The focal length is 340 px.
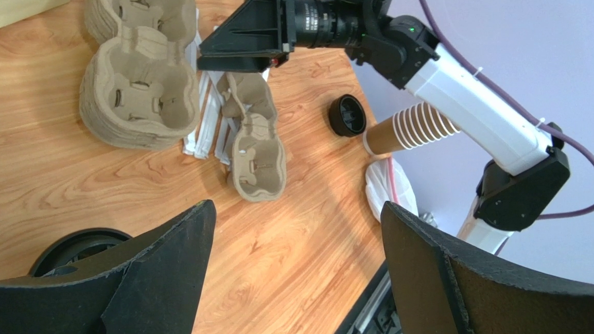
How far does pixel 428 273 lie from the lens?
0.309ft

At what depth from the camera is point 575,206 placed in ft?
2.40

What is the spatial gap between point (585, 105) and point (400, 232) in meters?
0.78

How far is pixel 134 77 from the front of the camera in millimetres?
371

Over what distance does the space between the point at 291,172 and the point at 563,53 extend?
0.59 meters

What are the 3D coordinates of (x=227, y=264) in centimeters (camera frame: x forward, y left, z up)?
(45.2, 9.4, -13.2)

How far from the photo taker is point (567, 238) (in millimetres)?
761

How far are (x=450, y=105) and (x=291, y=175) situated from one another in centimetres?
28.5

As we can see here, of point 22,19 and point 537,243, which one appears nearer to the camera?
point 22,19

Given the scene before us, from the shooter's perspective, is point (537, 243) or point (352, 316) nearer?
point (352, 316)

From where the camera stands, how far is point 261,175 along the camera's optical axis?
518mm

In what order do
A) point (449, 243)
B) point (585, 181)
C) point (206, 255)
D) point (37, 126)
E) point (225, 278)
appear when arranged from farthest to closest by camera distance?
point (585, 181) > point (225, 278) > point (37, 126) > point (206, 255) > point (449, 243)

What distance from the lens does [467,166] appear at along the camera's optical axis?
842 millimetres

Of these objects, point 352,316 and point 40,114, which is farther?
point 352,316

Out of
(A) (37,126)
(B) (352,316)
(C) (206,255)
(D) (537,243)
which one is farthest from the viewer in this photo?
(D) (537,243)

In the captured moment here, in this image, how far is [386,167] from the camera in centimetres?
74.2

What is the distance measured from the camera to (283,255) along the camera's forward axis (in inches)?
20.67

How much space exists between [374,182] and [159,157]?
1.498 feet

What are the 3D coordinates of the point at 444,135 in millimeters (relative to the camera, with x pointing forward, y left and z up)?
(684, -304, 66)

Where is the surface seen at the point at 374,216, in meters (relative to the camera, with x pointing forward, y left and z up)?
(0.716, -0.167, -0.106)

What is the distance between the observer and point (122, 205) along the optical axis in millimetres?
379

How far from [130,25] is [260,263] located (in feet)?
1.16

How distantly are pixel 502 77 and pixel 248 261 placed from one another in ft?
2.17
